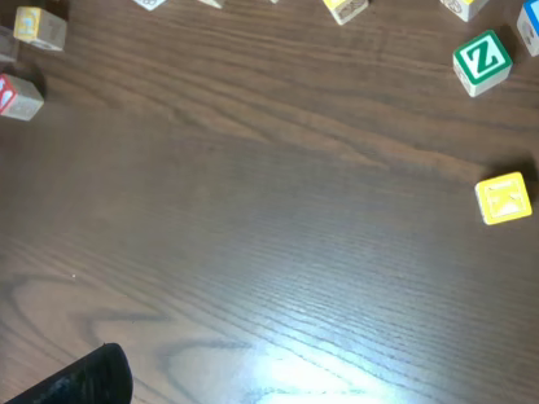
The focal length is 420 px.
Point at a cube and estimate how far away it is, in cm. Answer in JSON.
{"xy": [505, 206], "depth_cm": 28.6}
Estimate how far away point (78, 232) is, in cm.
42.6
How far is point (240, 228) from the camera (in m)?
0.375
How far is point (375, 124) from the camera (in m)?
0.341
